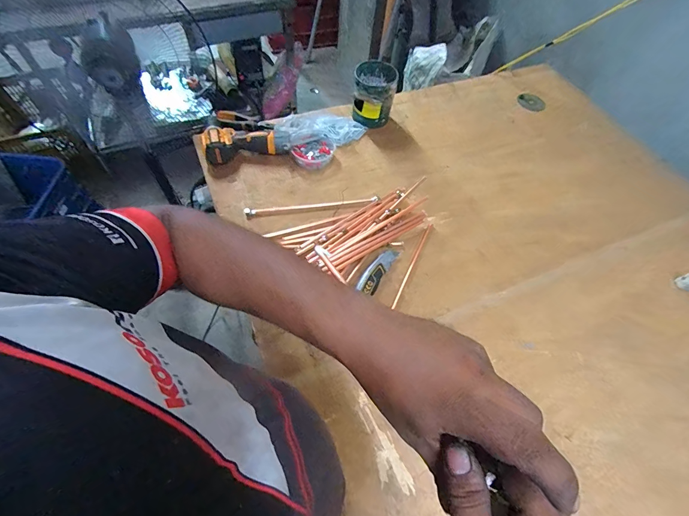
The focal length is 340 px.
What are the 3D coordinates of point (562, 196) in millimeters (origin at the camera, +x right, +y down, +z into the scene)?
(559, -159, 863)

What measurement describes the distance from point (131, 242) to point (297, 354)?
0.398 m

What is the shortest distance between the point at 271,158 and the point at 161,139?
1.221 metres

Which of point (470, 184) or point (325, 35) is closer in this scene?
point (470, 184)

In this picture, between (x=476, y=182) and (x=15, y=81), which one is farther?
(x=15, y=81)

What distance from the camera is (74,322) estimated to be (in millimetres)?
191

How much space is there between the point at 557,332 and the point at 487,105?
2.377ft

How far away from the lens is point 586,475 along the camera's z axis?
54.4cm

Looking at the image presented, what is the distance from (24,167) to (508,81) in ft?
6.558

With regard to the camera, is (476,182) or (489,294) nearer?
(489,294)

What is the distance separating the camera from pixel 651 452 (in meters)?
0.565

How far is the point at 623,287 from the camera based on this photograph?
715 mm

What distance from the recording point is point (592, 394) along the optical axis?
2.000 feet

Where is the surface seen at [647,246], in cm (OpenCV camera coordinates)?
(70.8, -2.6, 78.6)

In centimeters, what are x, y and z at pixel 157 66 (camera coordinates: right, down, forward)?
(-111.5, -114.7, 201.4)

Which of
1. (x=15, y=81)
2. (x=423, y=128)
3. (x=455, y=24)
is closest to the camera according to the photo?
(x=423, y=128)

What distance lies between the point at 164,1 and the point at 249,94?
1.966 feet

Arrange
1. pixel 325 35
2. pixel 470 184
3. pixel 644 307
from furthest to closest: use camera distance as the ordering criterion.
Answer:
pixel 325 35, pixel 470 184, pixel 644 307

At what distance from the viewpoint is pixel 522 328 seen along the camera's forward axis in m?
0.667

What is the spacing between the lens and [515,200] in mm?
842

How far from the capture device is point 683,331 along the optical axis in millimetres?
668

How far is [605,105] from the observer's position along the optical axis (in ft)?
3.421

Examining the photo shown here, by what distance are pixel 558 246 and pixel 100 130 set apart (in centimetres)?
194.9
